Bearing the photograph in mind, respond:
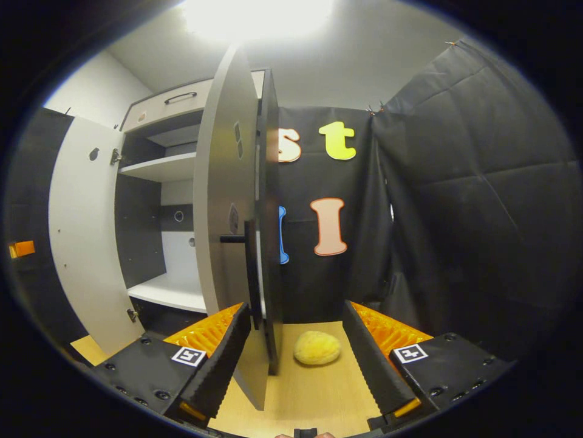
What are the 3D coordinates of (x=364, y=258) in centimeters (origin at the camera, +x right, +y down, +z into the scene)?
(38.9, 23.5, 96.3)

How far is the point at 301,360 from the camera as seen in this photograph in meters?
0.498

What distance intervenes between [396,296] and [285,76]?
5.626 ft

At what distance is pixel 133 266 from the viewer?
1.688 feet

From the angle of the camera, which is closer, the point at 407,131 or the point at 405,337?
the point at 405,337

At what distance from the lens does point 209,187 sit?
0.162 m

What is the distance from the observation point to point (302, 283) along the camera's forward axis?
0.931 m

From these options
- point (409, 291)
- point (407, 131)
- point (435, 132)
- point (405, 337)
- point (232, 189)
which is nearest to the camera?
point (405, 337)

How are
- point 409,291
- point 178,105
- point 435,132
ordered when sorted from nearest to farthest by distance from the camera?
1. point 178,105
2. point 435,132
3. point 409,291

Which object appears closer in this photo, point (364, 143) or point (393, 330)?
point (393, 330)

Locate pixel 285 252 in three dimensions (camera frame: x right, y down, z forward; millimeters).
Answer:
(-28, 186, 931)

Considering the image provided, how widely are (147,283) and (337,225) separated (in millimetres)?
917

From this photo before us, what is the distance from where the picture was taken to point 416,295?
71.6 cm

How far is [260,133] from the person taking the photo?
15.69 inches

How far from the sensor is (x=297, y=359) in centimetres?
51.3

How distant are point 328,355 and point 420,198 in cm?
76.3

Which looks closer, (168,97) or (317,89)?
(168,97)

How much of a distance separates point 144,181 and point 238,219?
62.4cm

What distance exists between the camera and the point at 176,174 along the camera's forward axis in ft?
1.879

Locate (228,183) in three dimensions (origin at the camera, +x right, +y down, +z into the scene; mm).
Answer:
(-75, -48, 217)

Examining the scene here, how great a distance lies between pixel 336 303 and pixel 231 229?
3.107ft

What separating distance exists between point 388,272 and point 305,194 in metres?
0.652

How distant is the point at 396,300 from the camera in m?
0.824
